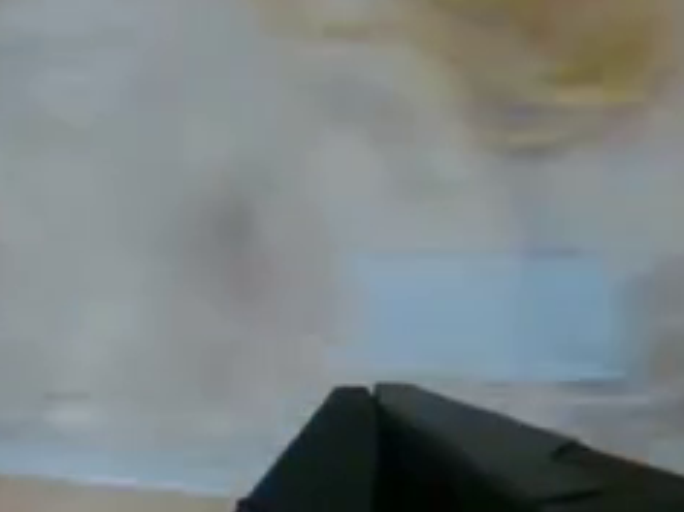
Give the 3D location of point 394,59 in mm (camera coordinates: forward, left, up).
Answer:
(180, -10, 37)

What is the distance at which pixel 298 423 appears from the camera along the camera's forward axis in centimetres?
16.6

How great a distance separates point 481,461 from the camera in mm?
77

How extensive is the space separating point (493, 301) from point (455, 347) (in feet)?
0.033

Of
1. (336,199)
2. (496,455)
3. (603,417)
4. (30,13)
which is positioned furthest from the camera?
(30,13)

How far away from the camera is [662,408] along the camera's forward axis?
147 mm

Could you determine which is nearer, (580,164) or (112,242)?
(580,164)

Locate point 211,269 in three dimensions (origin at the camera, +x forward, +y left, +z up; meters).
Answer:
(0.181, 0.026, -0.003)

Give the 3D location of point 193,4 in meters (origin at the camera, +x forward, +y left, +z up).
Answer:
(0.201, 0.032, 0.054)

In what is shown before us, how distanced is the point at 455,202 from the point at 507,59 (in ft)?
0.092

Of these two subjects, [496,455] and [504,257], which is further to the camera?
[504,257]

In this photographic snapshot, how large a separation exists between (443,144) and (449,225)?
0.051ft

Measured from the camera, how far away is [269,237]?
0.179m

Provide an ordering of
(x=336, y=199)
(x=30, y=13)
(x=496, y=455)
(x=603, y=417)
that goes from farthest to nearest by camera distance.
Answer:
(x=30, y=13) > (x=336, y=199) > (x=603, y=417) > (x=496, y=455)

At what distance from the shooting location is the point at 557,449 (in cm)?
8.1

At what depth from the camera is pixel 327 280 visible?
0.566 ft

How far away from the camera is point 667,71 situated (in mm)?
162

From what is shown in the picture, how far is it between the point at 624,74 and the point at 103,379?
0.112m

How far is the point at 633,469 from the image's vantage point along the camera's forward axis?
74mm

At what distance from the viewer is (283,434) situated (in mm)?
167

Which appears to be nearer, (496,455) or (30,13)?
(496,455)

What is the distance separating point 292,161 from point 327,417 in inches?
3.68

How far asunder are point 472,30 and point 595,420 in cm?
7.4
